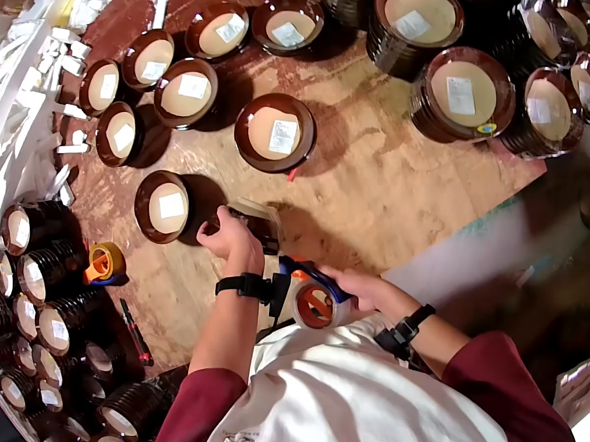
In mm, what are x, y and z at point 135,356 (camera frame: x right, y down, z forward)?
(-510, 425, 801)

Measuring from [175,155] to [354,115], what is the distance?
1.496 feet

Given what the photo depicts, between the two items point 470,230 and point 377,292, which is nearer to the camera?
point 377,292

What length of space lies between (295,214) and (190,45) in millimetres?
503

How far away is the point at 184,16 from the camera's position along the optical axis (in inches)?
27.61

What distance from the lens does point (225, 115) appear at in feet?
2.327

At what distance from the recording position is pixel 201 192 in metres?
0.734

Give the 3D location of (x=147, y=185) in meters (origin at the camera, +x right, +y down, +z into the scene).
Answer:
(-0.347, -0.085, 0.656)

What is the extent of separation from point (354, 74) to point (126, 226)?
28.73 inches

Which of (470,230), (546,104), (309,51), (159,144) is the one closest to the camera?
(546,104)

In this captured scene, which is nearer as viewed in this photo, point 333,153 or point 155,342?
point 333,153

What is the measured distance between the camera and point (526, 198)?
142.3 cm

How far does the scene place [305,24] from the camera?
61.6cm

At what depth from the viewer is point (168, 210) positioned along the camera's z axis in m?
0.680

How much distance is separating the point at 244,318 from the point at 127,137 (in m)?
0.590

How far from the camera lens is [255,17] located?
22.82 inches

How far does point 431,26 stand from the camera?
1.471 ft

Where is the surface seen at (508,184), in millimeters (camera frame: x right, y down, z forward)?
(540, -96, 636)

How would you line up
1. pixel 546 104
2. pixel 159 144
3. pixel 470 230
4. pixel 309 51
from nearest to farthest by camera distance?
pixel 546 104, pixel 309 51, pixel 159 144, pixel 470 230

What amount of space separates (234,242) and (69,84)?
3.007 ft

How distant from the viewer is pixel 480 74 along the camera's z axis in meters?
0.453

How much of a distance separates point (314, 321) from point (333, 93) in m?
0.512
